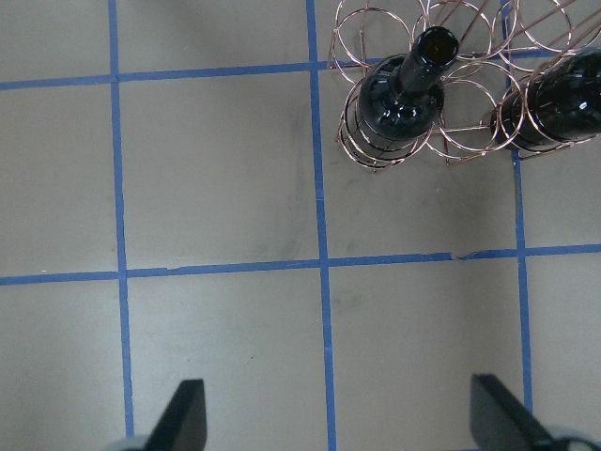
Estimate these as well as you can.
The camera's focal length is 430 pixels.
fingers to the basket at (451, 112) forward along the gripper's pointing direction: 37.4 centimeters
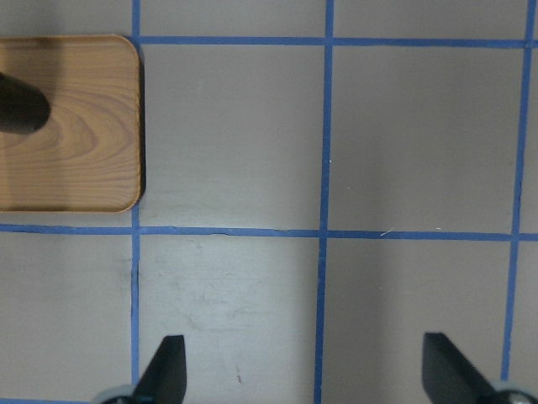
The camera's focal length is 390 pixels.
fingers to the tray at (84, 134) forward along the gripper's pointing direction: 34.4 centimeters
